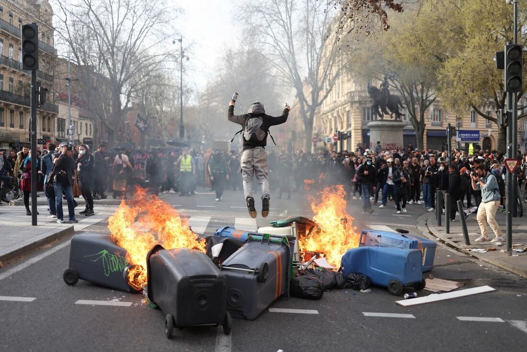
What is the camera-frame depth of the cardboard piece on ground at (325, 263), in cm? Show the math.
Edges: (313, 261), (336, 267)
Real size parallel to the image plane ≈ 33.4 cm
Size in pixels = √((336 − 313)² + (267 − 261)²) = 24 px
Focal length ≈ 510 px
Distance from the camera = focal length × real size ÷ size in pixels = 510 × 33.4 ÷ 24 = 709.8 cm
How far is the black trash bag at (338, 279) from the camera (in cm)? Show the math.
Edges: (339, 271), (339, 289)
Real size parallel to the image plane ≈ 23.5 cm
Size in pixels = 289 − 271 = 18 px
Distance from the camera = focal length × real size ÷ size in pixels = 510 × 23.5 ÷ 18 = 665.8 cm
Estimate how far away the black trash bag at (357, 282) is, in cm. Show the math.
Edges: (344, 278), (371, 284)
Real size parallel to the image plane ≈ 36.5 cm
Size in pixels = √((371 − 344)² + (284 − 278)²) = 28 px
Distance from the camera = focal length × real size ÷ size in pixels = 510 × 36.5 ÷ 28 = 664.8 cm
